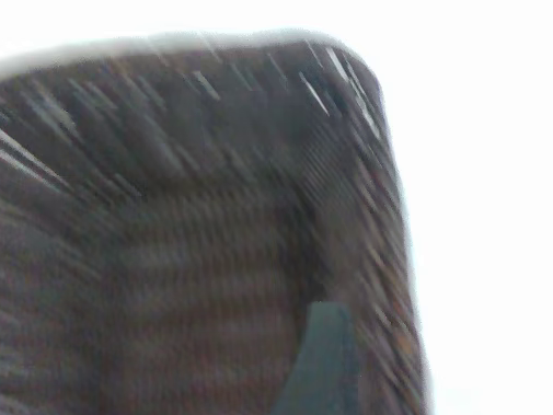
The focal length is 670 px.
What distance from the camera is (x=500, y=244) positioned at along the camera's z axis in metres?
0.376

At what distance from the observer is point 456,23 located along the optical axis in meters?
0.436

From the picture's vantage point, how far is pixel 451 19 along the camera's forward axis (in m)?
0.438

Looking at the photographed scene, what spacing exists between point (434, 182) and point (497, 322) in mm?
86

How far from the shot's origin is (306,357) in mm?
102

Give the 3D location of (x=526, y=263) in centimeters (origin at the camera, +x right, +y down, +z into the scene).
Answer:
(13.7, 3.1, 37.1)

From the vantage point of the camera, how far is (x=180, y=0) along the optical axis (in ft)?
1.515

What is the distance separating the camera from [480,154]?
397 mm

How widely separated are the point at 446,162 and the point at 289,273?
11.4 cm

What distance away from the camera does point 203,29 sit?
0.454 metres

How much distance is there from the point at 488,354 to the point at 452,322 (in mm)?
24

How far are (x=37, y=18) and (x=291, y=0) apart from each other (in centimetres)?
17.6

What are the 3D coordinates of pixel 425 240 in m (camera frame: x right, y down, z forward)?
(0.085, 0.019, 0.382)

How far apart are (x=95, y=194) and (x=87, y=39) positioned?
0.412ft

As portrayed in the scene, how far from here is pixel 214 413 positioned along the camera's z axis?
362 mm

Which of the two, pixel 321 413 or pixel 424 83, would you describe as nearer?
pixel 321 413

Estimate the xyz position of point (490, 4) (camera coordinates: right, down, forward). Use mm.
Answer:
(139, -132, 438)

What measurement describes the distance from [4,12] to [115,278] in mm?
216

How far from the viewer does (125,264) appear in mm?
390

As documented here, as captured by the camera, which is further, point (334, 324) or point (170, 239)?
point (170, 239)
